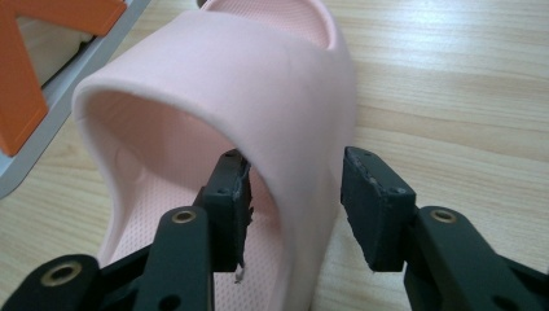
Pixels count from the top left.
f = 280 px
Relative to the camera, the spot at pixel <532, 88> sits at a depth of 147 millimetres.
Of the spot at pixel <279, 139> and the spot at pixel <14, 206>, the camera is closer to the spot at pixel <279, 139>.
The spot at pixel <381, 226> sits 72 millimetres from the camera.
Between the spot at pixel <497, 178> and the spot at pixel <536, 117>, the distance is 41 millimetres.
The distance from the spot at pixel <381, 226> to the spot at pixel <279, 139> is 43 millimetres.
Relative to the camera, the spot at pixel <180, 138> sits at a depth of 148 millimetres.
